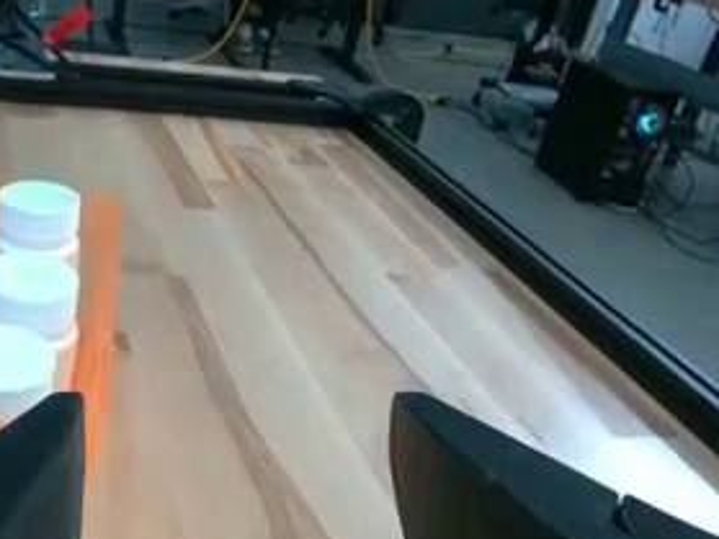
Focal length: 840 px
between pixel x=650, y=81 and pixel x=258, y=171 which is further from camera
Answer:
pixel x=650, y=81
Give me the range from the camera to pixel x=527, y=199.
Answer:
312 centimeters
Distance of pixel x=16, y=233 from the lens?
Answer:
27 centimeters
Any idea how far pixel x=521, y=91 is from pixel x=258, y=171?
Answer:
350 centimeters
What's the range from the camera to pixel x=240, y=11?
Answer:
356 centimeters
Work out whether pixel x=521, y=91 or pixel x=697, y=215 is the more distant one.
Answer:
pixel x=521, y=91
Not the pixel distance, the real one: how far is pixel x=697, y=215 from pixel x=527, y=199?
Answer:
68 centimeters
